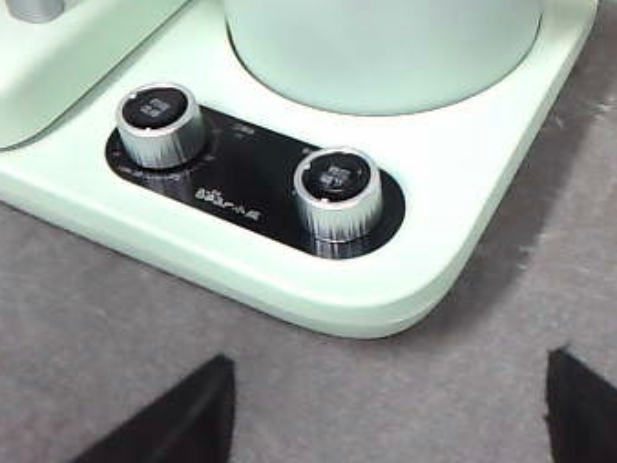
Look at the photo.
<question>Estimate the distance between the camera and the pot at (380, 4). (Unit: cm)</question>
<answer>30.8 centimeters</answer>
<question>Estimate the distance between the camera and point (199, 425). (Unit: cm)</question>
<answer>10.6 centimeters</answer>
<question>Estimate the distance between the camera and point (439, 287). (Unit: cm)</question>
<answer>30.9 centimeters</answer>
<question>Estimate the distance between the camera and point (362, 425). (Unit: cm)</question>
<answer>32.7 centimeters</answer>
